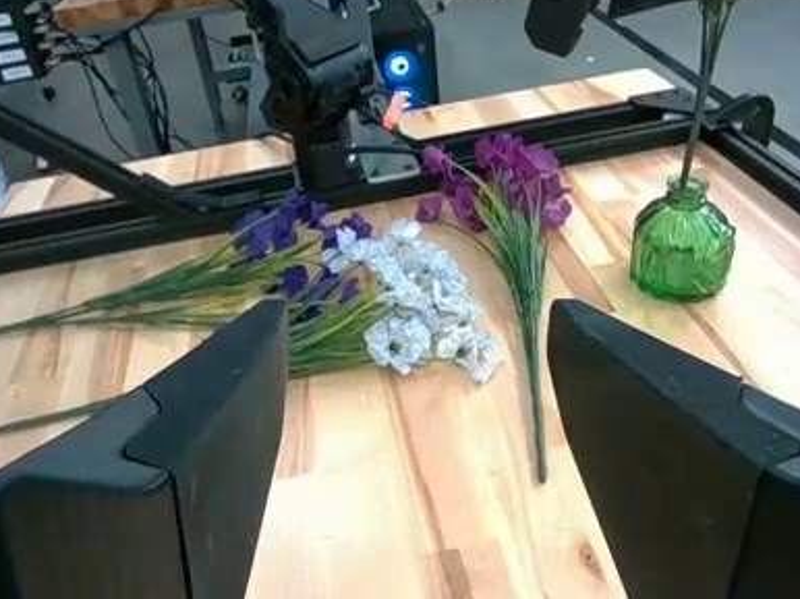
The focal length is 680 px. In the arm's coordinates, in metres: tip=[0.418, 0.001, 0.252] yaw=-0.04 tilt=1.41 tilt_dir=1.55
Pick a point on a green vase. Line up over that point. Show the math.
Green vase: at (682, 243)
Where the gripper would land: below the image
Gap right in the image ≈ 0.176 m
Gap up in the image ≈ 0.301 m
Image right, in the arm's axes = (cos(yaw), sin(yaw)) = (cos(-0.04), sin(-0.04)) = (0.999, -0.040)
Image up, in the arm's axes = (-sin(yaw), cos(yaw)) = (0.040, 0.999)
Move = gap right · image right + gap up · image up = 0.176 · (0.999, -0.040) + 0.301 · (0.040, 0.999) = (0.188, 0.294) m
Target = tip + move = (0.418, 0.001) + (0.188, 0.294) = (0.606, 0.295) m
Distance to move = √(0.188² + 0.294²) = 0.349 m
Lined up to begin with (within 0.02 m)? 0.349 ≥ 0.02, so no
